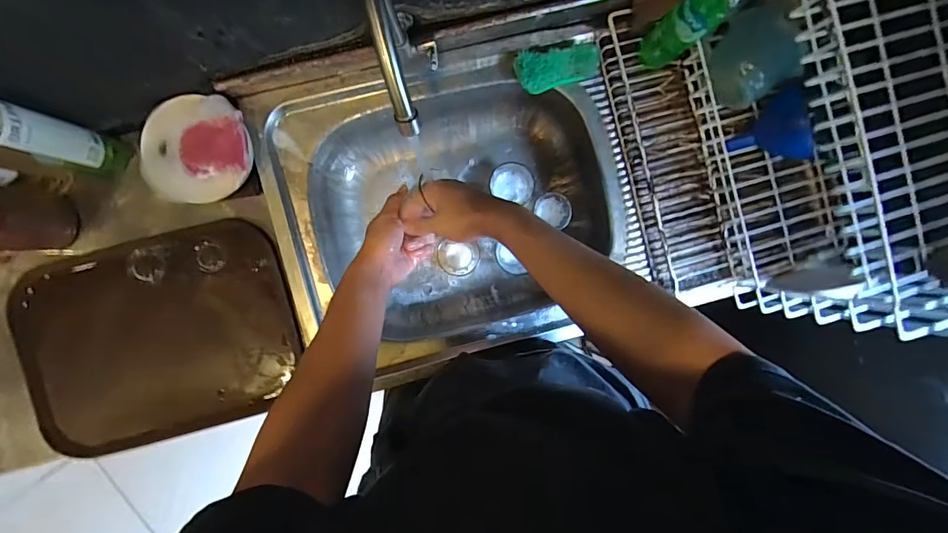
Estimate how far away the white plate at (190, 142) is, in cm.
60.3
